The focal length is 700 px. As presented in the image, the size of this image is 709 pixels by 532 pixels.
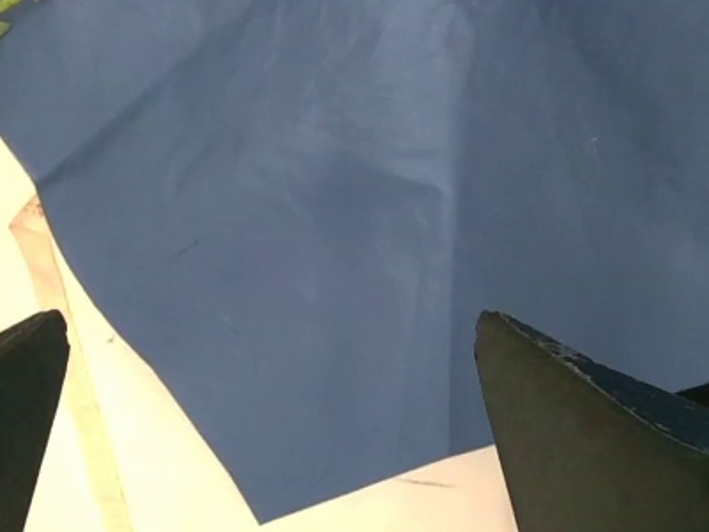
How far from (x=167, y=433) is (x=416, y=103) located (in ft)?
0.921

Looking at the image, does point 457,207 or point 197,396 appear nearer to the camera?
point 457,207

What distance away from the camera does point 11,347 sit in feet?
0.374

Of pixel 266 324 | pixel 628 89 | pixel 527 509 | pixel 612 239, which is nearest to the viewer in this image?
pixel 527 509

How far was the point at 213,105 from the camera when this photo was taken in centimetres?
38.1

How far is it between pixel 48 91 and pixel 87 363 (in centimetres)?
18.7

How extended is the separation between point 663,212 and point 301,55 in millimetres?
195

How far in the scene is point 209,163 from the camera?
15.46 inches

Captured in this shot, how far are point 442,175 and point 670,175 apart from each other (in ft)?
0.347

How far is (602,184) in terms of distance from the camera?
1.138ft

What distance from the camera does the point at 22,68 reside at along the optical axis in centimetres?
40.0

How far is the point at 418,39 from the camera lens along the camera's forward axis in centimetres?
34.7

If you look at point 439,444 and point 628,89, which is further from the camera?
point 439,444

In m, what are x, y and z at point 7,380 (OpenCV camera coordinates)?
(-0.059, 0.020, 0.111)

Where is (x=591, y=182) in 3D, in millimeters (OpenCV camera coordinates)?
(115, -41, 348)

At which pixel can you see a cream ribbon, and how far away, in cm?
(87, 414), 48.2 cm

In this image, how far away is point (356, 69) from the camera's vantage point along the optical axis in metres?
0.358

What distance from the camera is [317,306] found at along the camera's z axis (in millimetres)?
409
